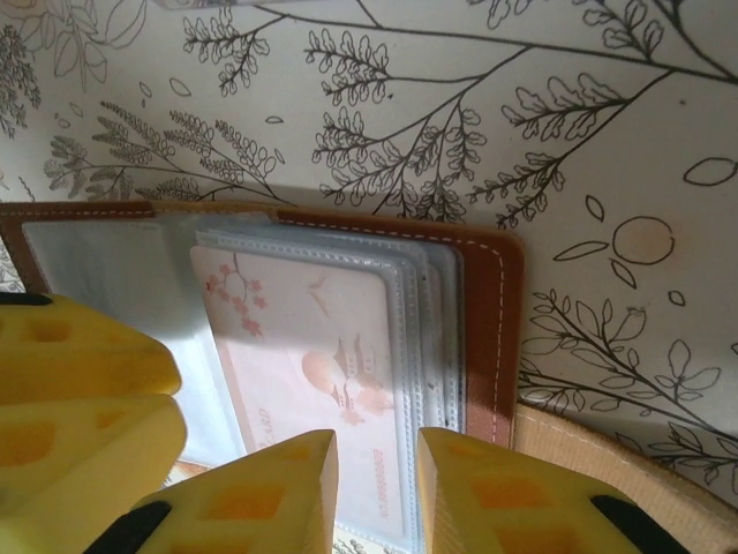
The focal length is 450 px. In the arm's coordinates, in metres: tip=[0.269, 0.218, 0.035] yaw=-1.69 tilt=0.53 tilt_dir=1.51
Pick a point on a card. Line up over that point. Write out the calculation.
Card: at (313, 347)
Spot straight below the gripper: (404, 410)
Gap right in the image ≈ -0.022 m
Gap up in the image ≈ 0.010 m
Image right, in the arm's axes = (cos(yaw), sin(yaw)) = (cos(-1.69), sin(-1.69)) = (-0.119, -0.993)
Image up, in the arm's axes = (-sin(yaw), cos(yaw)) = (0.993, -0.119)
Move = gap right * image right + gap up * image up = -0.022 * (-0.119, -0.993) + 0.010 * (0.993, -0.119) = (0.013, 0.021) m
New position = tip + move = (0.269, 0.218) + (0.013, 0.021) = (0.282, 0.239) m
Length of the move = sqrt(0.013^2 + 0.021^2) = 0.025 m
Already lined up (within 0.02 m)? 0.025 >= 0.02, so no
